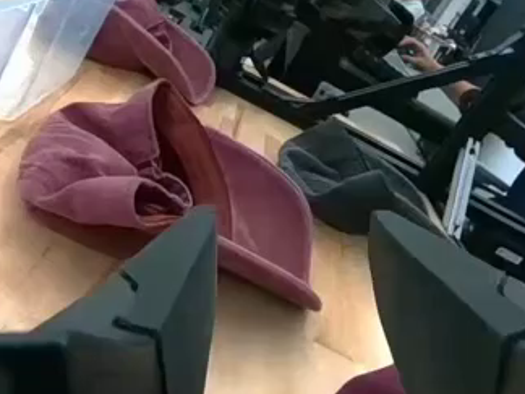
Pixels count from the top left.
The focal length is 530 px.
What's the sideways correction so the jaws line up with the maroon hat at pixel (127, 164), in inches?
4.0 inches to the left
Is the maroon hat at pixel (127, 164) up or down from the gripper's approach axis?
down
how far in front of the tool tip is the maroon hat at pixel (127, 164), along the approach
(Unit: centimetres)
25.2 centimetres
